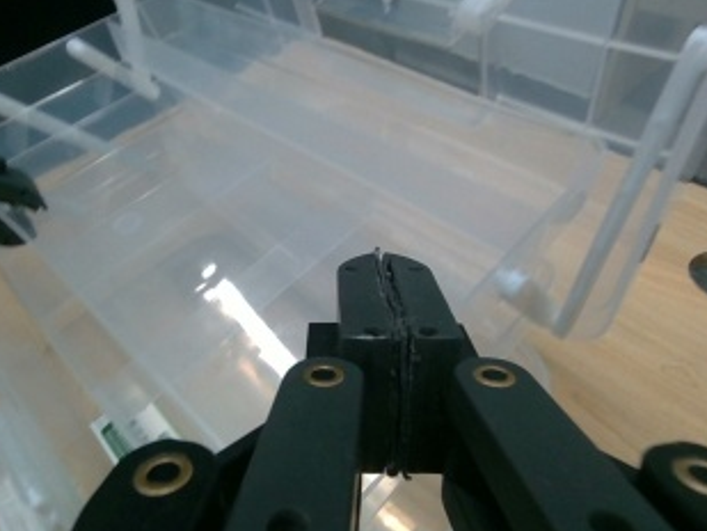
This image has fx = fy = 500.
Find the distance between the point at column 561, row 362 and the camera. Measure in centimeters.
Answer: around 33.1 cm
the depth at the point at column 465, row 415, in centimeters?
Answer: around 7.0 cm
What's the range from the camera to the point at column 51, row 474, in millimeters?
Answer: around 212 mm
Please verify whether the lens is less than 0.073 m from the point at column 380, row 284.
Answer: no
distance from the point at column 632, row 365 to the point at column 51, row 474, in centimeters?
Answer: around 33.3 cm
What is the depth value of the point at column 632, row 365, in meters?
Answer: around 0.325 m
